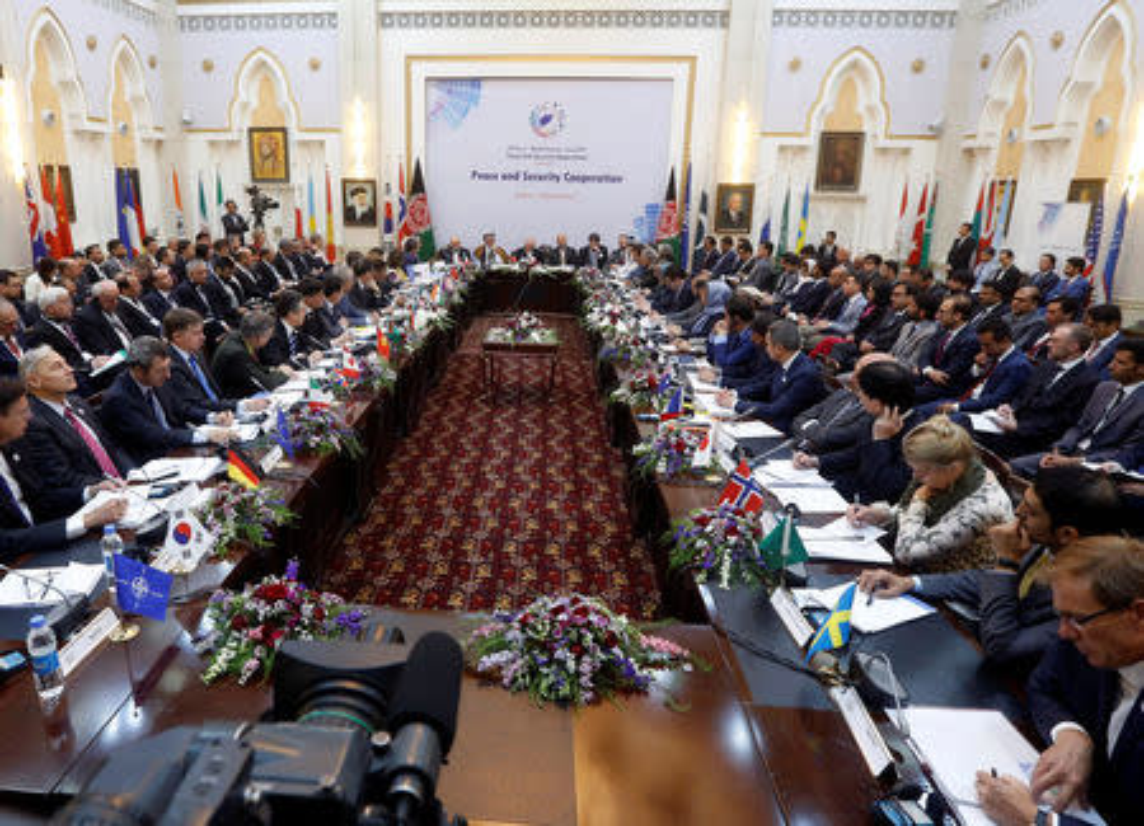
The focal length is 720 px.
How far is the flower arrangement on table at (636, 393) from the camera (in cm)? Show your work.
Endpoints: (613, 392), (661, 392)
Physical size ≈ 30.0 cm
Size in the image = 661 − 613 = 48 px
Distance = focal length × physical size / size in the image = 720 × 30.0 / 48 = 450.0 cm
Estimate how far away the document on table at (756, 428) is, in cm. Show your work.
Endpoints: (723, 431), (778, 430)
Physical size ≈ 29.7 cm
Size in the image = √((778 − 723)² + (431 − 430)²) = 55 px
Distance = focal length × physical size / size in the image = 720 × 29.7 / 55 = 388.8 cm
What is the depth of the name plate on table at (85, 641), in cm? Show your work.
Endpoints: (60, 666), (115, 613)
Physical size ≈ 18.5 cm
Size in the image = √((115 − 60)² + (666 − 613)²) = 76 px
Distance = focal length × physical size / size in the image = 720 × 18.5 / 76 = 175.3 cm
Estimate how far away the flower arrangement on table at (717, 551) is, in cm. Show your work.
Endpoints: (671, 562), (767, 562)
Physical size ≈ 31.0 cm
Size in the image = 767 − 671 = 96 px
Distance = focal length × physical size / size in the image = 720 × 31.0 / 96 = 232.5 cm
